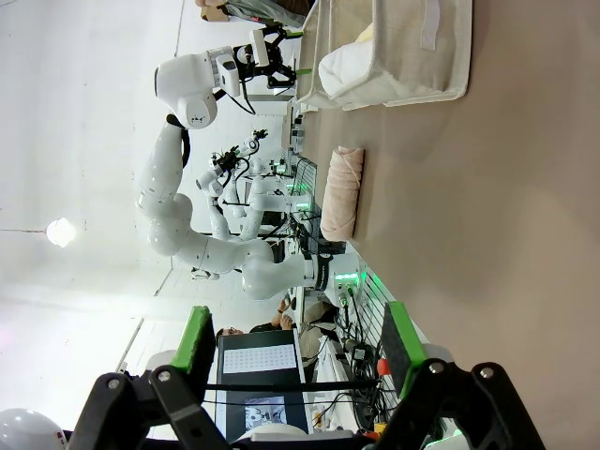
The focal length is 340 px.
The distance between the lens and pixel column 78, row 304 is 375 centimetres.
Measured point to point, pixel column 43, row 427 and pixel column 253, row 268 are 80 centimetres apart.
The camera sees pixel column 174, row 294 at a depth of 439 centimetres.
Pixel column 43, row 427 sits 27 centimetres from the camera.
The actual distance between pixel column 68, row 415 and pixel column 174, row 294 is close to 235 centimetres.
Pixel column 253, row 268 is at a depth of 105 centimetres.
